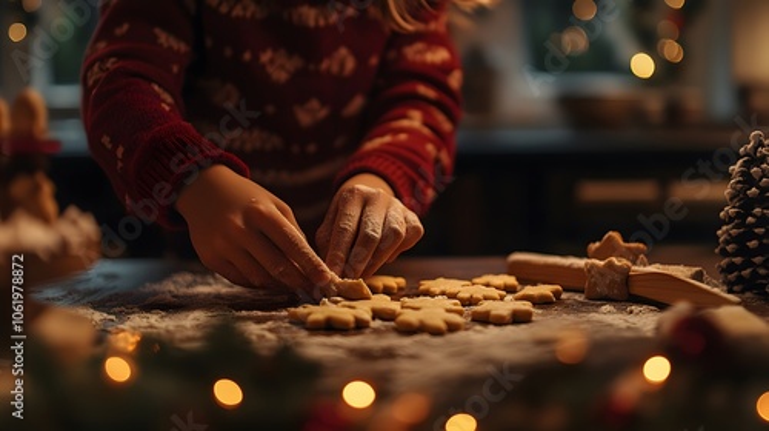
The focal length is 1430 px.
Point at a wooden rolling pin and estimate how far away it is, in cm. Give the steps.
Position in the image: (637, 280)
Edges: (508, 262), (739, 299)
Apparent size = sqrt((739 - 508)^2 + (299 - 262)^2) = 234 px
Real size: about 20.2 cm
Depth = focal length * real size / apparent size = 1430 * 20.2 / 234 = 123.4 cm
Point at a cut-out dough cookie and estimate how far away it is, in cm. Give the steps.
Position in the image: (329, 317)
Edges: (289, 314), (369, 319)
Apparent size = sqrt((369 - 289)^2 + (319 - 314)^2) = 80 px
Real size: about 6.3 cm
Depth = focal length * real size / apparent size = 1430 * 6.3 / 80 = 112.6 cm
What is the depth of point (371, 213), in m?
1.322
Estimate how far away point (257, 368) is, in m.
0.837
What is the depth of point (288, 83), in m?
1.615
